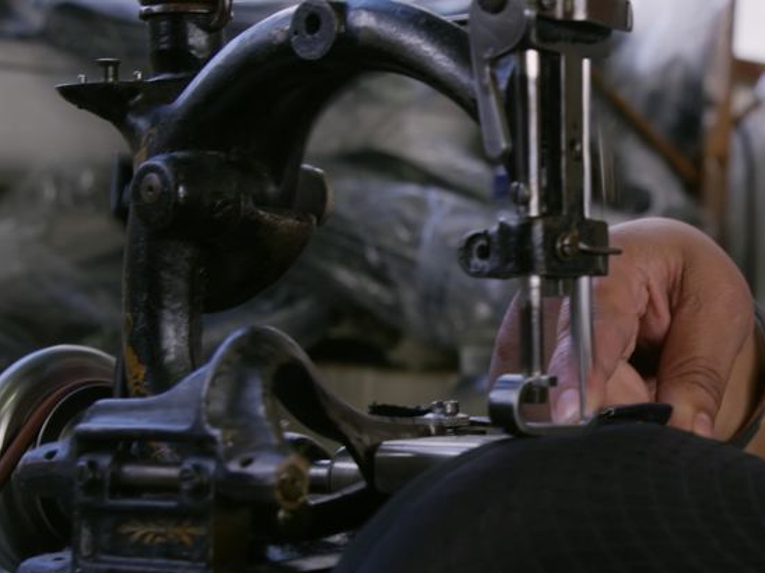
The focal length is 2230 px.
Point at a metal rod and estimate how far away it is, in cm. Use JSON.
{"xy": [533, 133], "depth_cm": 86.4}
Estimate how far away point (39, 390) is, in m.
0.967
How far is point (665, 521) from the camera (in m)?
0.816
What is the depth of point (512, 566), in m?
0.788
